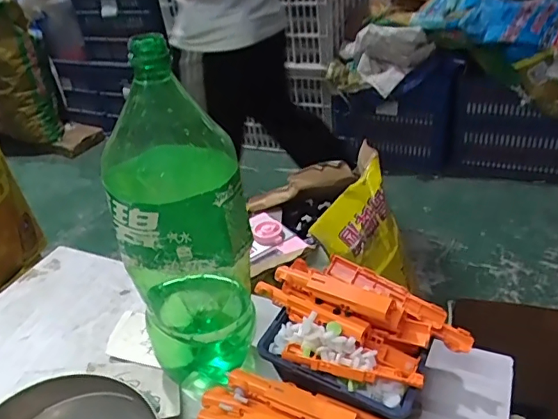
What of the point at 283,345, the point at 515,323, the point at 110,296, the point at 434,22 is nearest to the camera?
the point at 283,345

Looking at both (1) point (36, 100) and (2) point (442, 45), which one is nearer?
(2) point (442, 45)

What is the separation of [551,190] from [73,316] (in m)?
1.649

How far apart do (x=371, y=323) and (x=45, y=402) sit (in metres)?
0.281

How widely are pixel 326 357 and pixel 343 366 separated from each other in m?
0.017

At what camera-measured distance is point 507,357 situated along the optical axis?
499 mm

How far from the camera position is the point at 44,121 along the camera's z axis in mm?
2157

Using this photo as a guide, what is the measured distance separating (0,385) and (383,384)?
1.259 ft

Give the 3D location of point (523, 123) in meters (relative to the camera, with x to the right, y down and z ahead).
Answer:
(0.789, -0.275, 1.642)

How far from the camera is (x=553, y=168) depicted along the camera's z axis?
175.6cm

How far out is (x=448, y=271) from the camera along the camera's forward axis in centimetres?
153.6

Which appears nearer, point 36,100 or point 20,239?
point 20,239

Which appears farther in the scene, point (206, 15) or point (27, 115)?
point (27, 115)

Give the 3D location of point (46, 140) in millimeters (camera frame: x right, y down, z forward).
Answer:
(-996, -295, 2181)

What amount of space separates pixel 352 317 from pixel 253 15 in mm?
861

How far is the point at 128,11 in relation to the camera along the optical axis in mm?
1880

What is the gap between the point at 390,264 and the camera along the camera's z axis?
0.681 m

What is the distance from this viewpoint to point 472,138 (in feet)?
5.725

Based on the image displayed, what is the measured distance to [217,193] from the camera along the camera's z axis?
0.387 m

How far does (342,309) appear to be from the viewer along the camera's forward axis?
0.469 m

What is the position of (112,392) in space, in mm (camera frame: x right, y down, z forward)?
(-138, 151, 422)

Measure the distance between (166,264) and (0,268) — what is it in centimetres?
85.9

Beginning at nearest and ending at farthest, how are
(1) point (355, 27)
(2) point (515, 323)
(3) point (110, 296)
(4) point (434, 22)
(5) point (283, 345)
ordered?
(5) point (283, 345), (3) point (110, 296), (2) point (515, 323), (4) point (434, 22), (1) point (355, 27)
